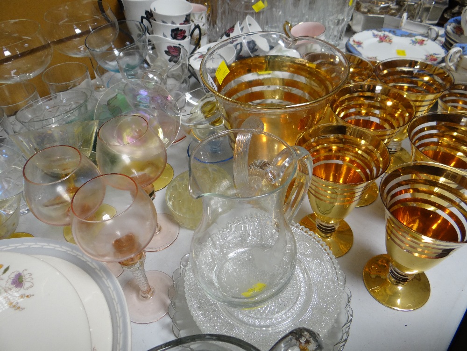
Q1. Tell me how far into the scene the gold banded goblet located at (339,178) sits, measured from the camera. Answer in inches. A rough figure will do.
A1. 17 in

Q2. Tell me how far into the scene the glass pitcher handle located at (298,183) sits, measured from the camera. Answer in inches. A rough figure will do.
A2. 14 in

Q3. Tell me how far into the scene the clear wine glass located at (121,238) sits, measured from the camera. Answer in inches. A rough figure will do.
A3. 14 in

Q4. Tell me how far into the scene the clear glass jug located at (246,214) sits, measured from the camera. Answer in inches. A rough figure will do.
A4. 15 in

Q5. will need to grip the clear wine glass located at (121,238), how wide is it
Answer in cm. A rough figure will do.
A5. 6 cm

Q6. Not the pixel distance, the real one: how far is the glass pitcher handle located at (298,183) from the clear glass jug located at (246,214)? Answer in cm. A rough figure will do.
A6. 6 cm

